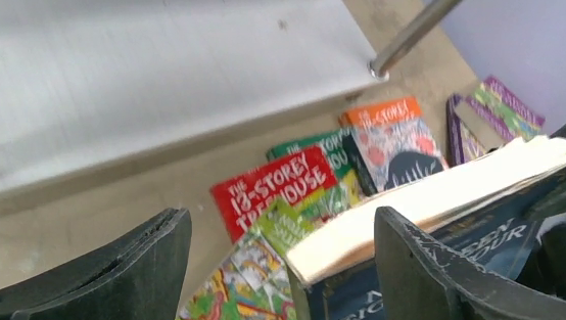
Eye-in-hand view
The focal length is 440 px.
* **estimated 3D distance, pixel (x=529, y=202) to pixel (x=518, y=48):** 683 mm
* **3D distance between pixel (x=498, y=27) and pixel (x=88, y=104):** 725 mm
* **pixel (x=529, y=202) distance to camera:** 208 mm
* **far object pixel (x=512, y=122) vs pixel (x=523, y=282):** pixel (x=512, y=122)
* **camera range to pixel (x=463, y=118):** 688 mm
